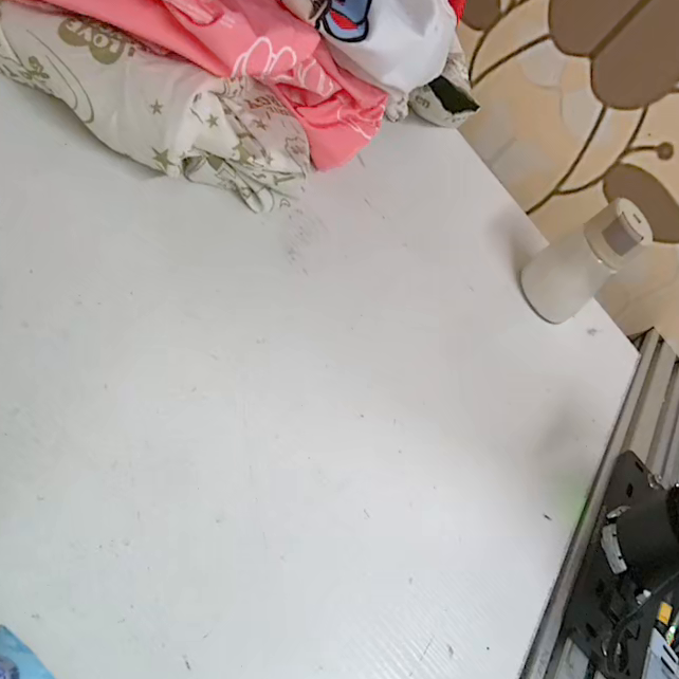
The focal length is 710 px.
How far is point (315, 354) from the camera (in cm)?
45.2
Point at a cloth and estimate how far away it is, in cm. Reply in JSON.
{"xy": [202, 127], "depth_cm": 40.4}
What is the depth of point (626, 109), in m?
0.711
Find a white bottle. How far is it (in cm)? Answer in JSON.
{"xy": [569, 272], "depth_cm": 61.8}
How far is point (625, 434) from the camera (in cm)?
64.9
